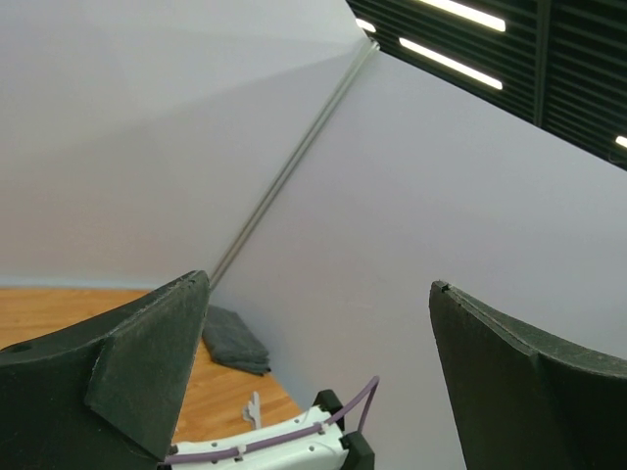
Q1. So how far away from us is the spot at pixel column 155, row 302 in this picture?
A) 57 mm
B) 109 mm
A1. B)

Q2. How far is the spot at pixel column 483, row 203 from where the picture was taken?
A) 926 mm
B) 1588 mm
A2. A)

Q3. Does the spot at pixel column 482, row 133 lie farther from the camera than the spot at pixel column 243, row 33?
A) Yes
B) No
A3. A)

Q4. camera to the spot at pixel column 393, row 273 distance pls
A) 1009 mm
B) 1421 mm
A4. A)

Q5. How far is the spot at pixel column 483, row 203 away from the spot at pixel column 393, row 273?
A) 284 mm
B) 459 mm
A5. A)

